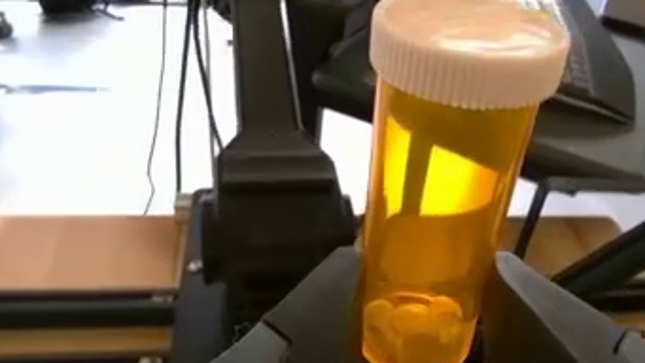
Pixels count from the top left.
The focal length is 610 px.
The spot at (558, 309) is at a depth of three inches.
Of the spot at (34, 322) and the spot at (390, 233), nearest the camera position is the spot at (390, 233).
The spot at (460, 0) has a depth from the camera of three inches.
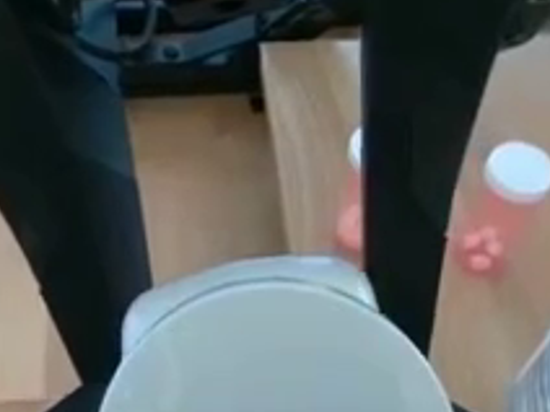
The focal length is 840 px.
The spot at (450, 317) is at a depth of fourteen inches.
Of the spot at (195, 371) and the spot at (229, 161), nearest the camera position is the spot at (195, 371).
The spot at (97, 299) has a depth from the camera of five inches.
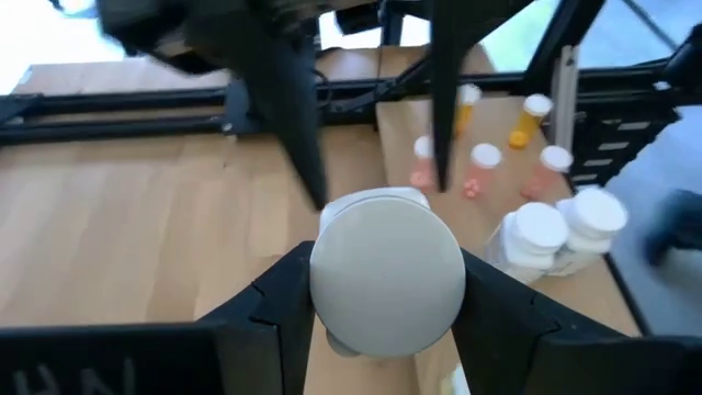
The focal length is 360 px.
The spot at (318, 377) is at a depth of thirteen inches.
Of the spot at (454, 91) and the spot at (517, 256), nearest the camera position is the spot at (454, 91).
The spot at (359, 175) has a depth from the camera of eighteen inches.
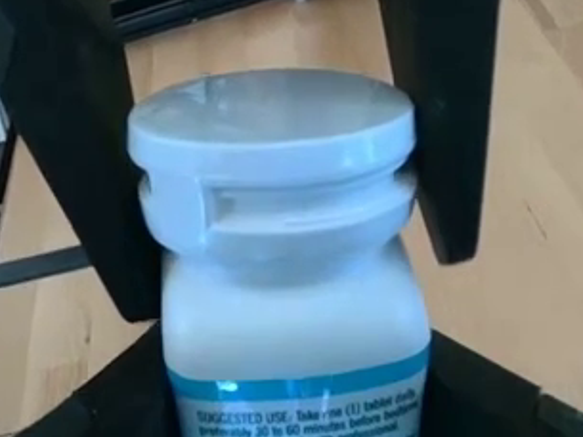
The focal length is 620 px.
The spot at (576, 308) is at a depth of fourteen inches.
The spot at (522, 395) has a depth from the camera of three inches.
